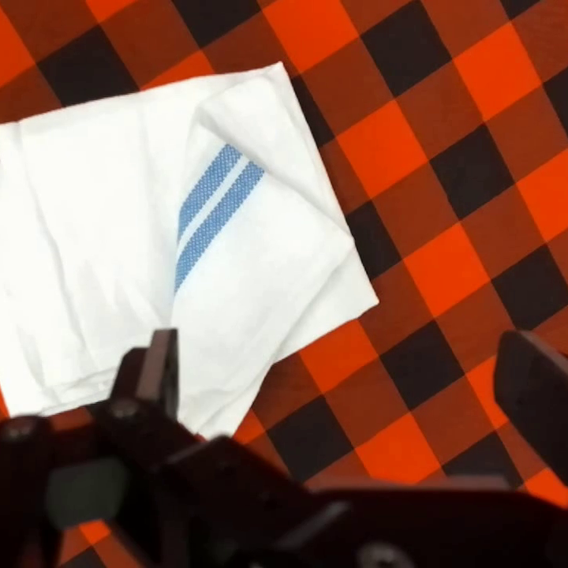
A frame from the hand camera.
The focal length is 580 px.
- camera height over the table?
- The camera is at 33.1 centimetres.
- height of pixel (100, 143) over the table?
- Its height is 0.0 centimetres.
